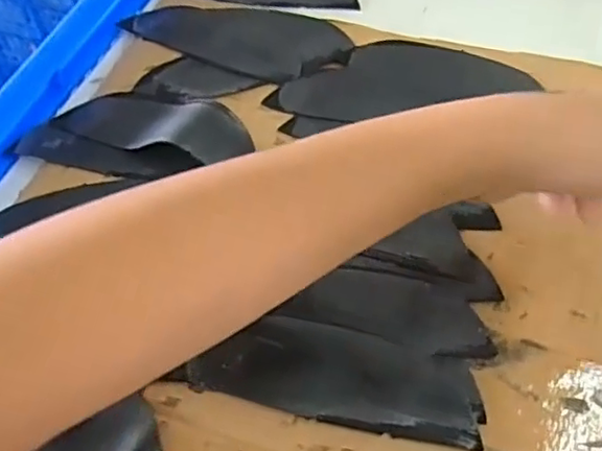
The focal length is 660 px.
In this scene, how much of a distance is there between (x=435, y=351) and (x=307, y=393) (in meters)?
0.064

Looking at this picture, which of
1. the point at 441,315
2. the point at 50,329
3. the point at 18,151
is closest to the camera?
the point at 50,329

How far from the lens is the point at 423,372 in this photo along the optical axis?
0.313 m

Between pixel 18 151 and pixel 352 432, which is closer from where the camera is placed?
pixel 352 432

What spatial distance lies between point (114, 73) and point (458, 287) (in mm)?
273

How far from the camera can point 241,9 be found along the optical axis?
0.471 meters

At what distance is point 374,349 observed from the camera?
0.321 meters

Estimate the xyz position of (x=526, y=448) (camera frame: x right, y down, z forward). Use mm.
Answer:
(101, 99, 292)

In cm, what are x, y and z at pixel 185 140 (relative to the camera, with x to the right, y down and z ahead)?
(-6.6, -5.0, 38.9)

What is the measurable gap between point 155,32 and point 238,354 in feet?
0.827

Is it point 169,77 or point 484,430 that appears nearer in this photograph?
point 484,430

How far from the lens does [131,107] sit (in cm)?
42.8

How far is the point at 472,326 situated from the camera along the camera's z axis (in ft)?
1.057

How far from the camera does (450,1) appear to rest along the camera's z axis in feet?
1.545

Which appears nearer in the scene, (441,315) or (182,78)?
(441,315)

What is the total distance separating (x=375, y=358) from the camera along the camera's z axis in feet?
1.046

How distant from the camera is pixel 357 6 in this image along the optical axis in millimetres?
477

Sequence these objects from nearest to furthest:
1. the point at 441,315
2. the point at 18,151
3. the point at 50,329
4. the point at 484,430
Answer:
the point at 50,329 < the point at 484,430 < the point at 441,315 < the point at 18,151

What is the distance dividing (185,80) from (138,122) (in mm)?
43

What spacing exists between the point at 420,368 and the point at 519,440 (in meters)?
0.054

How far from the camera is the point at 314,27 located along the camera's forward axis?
458 mm

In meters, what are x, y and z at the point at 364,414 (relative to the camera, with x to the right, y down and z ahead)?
(0.031, 0.087, 0.307)

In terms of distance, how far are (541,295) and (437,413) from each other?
0.275 ft
